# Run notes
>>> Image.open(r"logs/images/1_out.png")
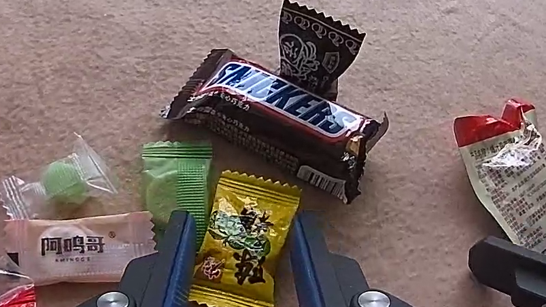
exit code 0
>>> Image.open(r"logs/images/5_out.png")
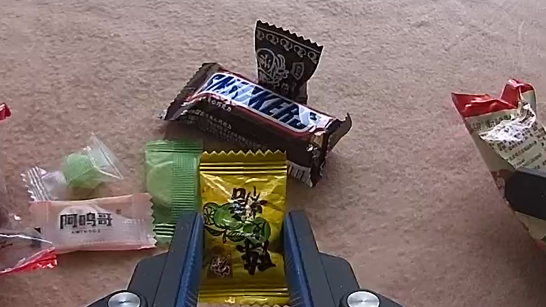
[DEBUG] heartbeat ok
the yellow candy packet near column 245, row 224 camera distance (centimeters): 11.9
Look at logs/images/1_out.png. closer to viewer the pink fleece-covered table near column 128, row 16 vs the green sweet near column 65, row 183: green sweet
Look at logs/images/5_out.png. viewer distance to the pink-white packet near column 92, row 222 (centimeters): 14.5
